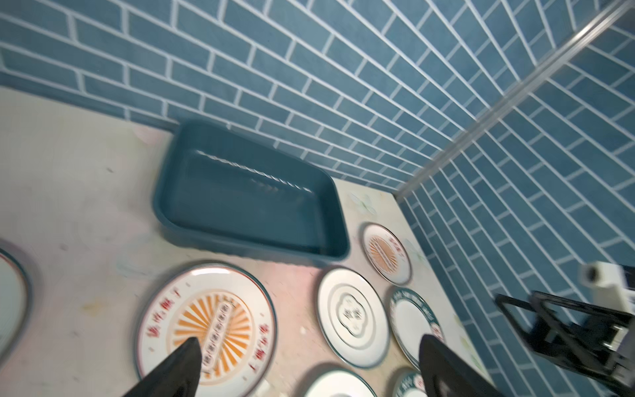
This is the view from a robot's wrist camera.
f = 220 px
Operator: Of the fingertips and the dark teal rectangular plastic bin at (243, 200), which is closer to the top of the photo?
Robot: the dark teal rectangular plastic bin at (243, 200)
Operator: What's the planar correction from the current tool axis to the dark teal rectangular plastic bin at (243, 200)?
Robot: left by 13.1cm / down by 9.2cm
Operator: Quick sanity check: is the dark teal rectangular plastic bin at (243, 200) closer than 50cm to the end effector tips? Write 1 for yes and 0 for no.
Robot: 1
